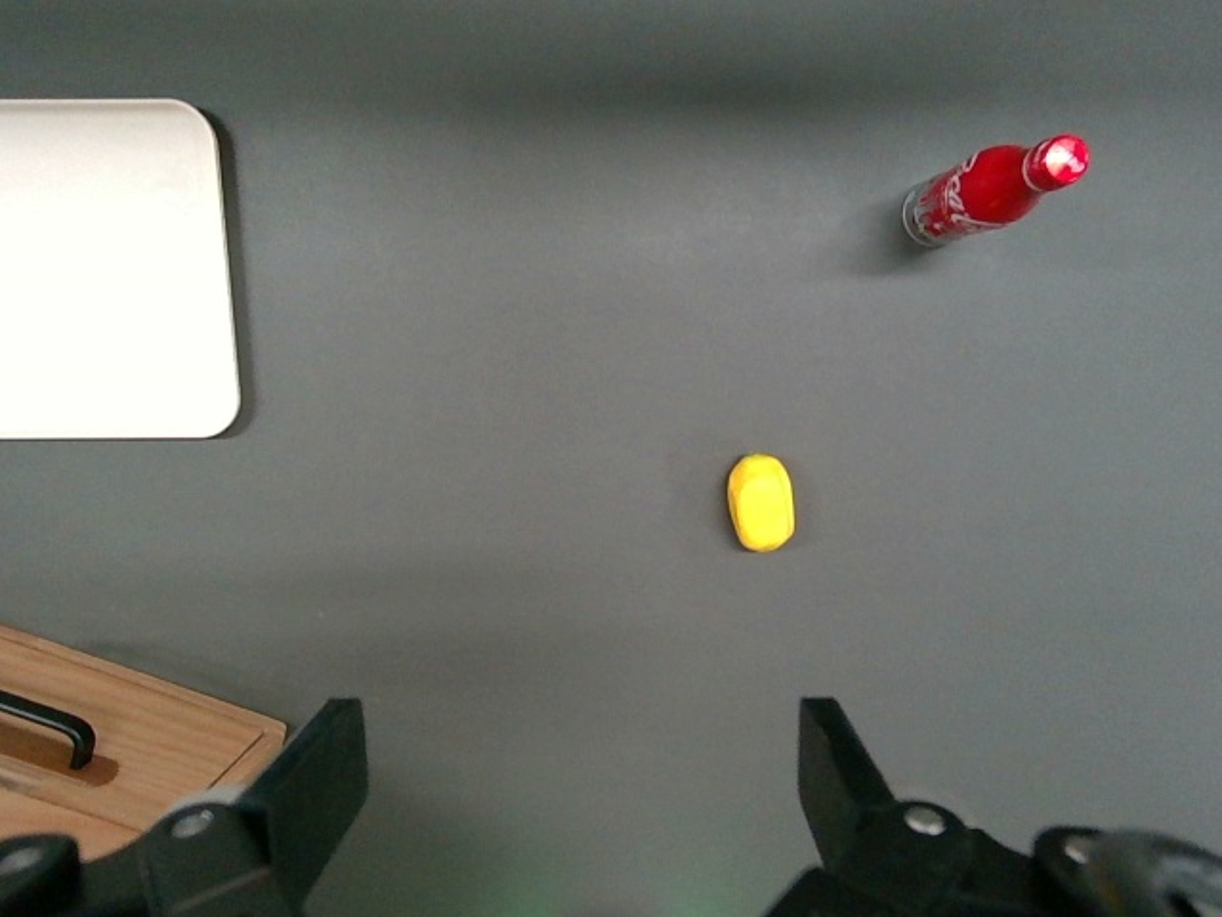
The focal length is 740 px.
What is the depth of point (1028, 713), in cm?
65.7
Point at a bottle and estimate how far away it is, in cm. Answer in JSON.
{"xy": [995, 186], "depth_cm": 45.4}
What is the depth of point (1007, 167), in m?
0.44
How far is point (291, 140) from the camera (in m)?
0.58
